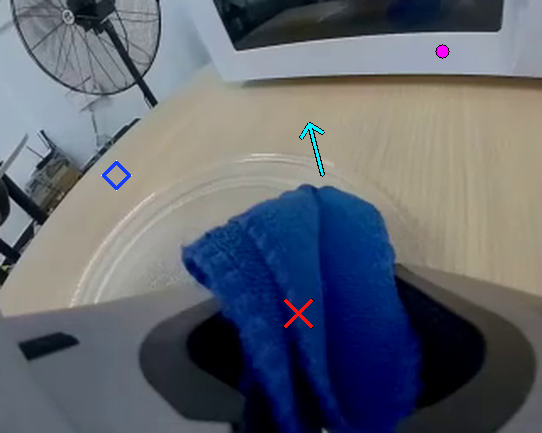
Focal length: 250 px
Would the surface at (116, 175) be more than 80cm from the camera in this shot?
No.
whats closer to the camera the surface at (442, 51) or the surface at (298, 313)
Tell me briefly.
Pretty sure it's the surface at (298, 313).
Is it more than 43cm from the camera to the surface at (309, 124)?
No.
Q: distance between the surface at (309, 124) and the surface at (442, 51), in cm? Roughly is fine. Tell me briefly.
Roughly 13cm.
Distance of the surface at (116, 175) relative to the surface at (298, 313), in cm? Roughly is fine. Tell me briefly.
Approximately 31cm.
